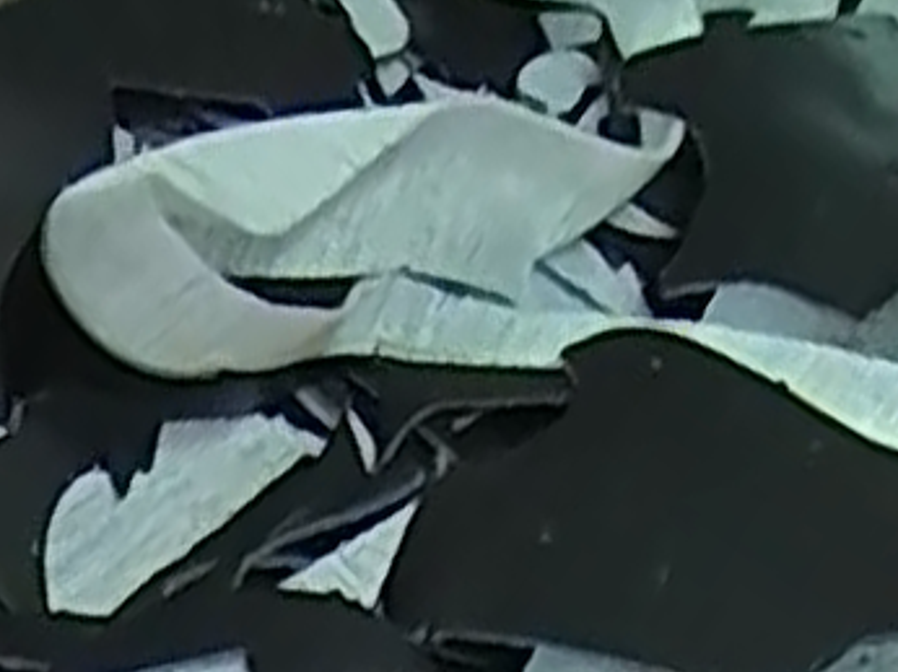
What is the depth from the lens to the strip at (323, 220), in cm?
43.7
